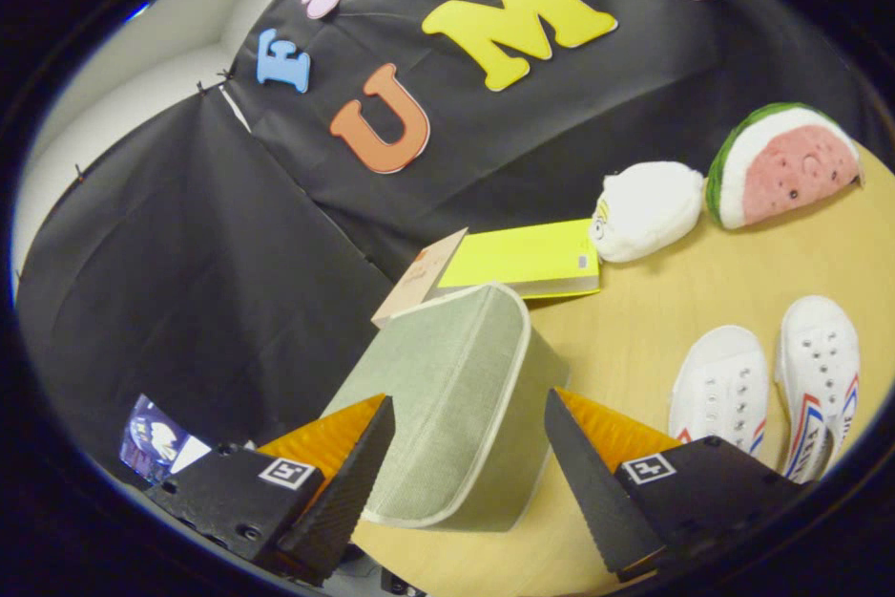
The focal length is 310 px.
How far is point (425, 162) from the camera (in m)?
0.701
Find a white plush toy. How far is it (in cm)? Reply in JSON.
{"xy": [650, 202], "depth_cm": 34.8}
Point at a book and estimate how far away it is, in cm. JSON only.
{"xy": [535, 258], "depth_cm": 48.7}
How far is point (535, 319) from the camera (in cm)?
46.3
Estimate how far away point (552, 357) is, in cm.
30.8
